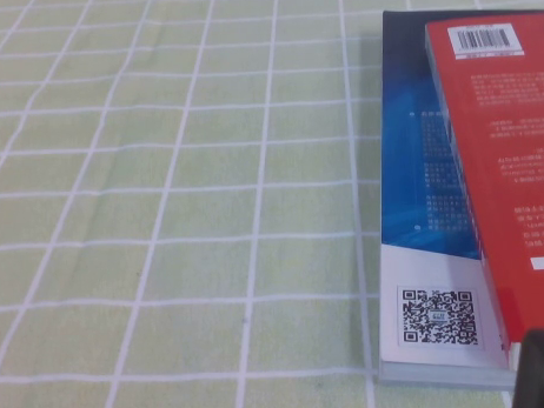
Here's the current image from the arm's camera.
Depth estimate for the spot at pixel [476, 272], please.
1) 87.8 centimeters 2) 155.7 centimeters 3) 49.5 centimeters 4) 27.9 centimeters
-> 4)
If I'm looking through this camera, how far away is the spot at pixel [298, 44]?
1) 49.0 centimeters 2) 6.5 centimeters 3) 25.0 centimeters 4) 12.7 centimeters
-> 1)
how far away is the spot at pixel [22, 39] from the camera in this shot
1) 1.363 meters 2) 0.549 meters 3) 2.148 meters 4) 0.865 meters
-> 2)
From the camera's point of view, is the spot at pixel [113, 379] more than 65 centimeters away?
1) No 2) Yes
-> 1)
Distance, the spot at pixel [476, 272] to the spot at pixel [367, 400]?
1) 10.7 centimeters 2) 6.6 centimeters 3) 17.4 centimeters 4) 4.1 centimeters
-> 2)
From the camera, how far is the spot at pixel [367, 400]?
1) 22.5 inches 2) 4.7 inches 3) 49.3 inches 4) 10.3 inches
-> 4)
